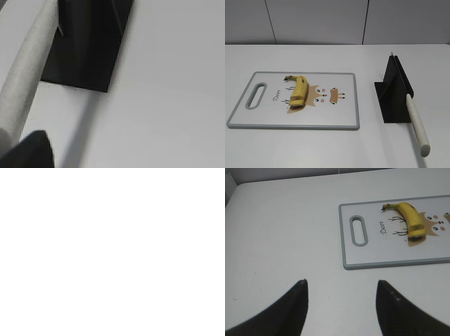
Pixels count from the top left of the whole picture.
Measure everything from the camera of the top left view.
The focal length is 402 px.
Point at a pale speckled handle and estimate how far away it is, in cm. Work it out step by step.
Position in the image: (22, 79)
Opposite edges: (8, 71), (38, 82)
Apparent span = sqrt((38 - 8)^2 + (82 - 71)^2) = 32 px
Actual span ≈ 2.1 cm
Depth = focal length * actual span / apparent span = 402 * 2.1 / 32 = 26.4 cm
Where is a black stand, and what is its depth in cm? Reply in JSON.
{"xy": [89, 7], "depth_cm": 40.0}
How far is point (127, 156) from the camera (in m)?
0.377
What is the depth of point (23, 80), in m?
0.274
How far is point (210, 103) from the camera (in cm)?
42.4
